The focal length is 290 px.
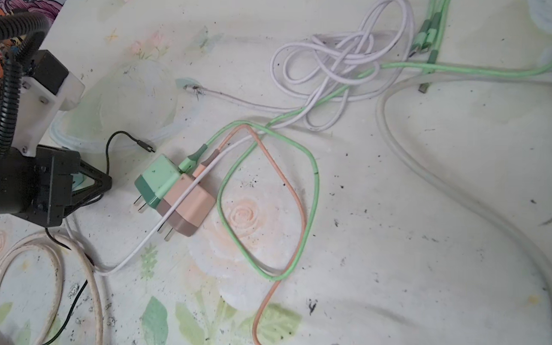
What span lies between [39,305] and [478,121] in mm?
480

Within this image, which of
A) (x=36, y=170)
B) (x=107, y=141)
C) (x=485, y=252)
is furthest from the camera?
(x=107, y=141)

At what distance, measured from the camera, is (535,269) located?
205mm

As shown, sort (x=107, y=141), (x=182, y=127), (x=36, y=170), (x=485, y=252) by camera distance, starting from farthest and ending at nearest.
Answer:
1. (x=107, y=141)
2. (x=182, y=127)
3. (x=36, y=170)
4. (x=485, y=252)

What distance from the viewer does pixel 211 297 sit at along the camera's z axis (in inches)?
9.91

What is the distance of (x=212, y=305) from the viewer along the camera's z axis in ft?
0.816

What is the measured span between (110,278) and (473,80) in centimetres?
38.6

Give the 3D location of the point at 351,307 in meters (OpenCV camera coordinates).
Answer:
(0.056, 0.097, 0.222)

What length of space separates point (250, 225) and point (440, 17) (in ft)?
0.805

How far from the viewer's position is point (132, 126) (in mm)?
366

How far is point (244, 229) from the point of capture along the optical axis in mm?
269

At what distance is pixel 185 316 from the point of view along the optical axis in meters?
0.251

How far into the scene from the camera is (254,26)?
36.7 cm

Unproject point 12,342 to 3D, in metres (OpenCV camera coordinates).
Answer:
(-0.316, 0.189, 0.292)

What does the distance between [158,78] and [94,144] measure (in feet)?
0.405

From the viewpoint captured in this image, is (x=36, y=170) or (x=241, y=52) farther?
(x=241, y=52)

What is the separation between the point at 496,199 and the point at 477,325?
84mm

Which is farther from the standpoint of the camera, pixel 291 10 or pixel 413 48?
pixel 291 10

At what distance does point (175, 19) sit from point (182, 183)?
26.6 centimetres

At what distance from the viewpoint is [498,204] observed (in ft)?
0.740

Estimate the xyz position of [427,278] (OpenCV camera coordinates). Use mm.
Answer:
(107, 72, 218)

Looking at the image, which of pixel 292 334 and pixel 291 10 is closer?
pixel 292 334

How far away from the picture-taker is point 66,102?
0.863 feet
